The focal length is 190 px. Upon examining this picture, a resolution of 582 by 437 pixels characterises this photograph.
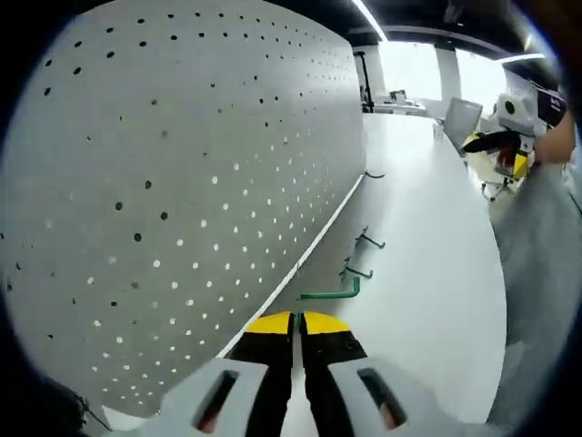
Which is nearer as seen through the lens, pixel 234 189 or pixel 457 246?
pixel 234 189

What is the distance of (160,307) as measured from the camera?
0.119 m

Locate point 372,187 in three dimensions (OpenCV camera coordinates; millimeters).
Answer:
(195, -88, 443)

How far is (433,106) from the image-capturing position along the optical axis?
10.506 ft

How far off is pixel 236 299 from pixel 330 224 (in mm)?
225

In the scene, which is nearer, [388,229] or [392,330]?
[392,330]

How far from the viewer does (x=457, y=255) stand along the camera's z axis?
22.8cm

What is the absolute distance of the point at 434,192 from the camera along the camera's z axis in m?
0.376

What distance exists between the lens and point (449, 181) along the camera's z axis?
1.309 ft

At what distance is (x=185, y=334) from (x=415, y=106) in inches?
156.64

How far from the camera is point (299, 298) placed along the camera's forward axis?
246 mm

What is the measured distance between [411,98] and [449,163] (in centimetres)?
489.6

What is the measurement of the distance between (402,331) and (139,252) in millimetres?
270

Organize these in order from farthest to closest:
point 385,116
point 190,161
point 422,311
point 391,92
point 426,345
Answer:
point 391,92, point 385,116, point 422,311, point 426,345, point 190,161

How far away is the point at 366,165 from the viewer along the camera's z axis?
0.510 meters

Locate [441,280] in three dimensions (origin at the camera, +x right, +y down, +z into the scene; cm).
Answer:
(21.3, 8.4, 20.7)

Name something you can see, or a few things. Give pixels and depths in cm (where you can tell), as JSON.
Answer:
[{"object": "green hook", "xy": [331, 295]}, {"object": "pegboard", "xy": [182, 182], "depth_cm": 12.3}]

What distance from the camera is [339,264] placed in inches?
11.07
